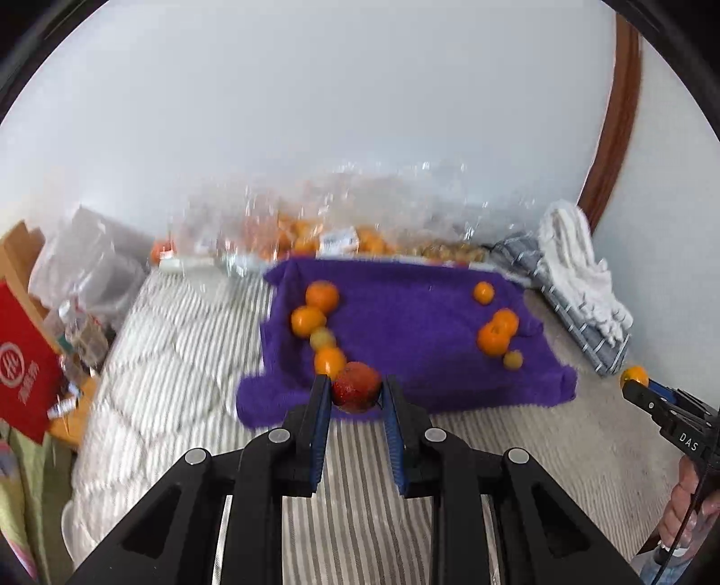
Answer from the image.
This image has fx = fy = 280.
Prompt: I want the one farther from the camera, the surface at <443, 228> or the surface at <310, 297>.
Response: the surface at <443, 228>

Prompt: I want the one farther from the camera, the surface at <415, 305> or the surface at <274, 463>.
Response: the surface at <415, 305>

Prompt: I want the one farther from the camera, the surface at <405, 308> or the surface at <438, 259>.
Response: the surface at <438, 259>

Prompt: Report the depth value at the surface at <591, 351>. I need it in centimetres.
Response: ~31.8 cm

Prompt: Straight-line distance, the surface at <405, 308> to the surface at <415, 305> (centimetres)?
Response: ~1.7 cm

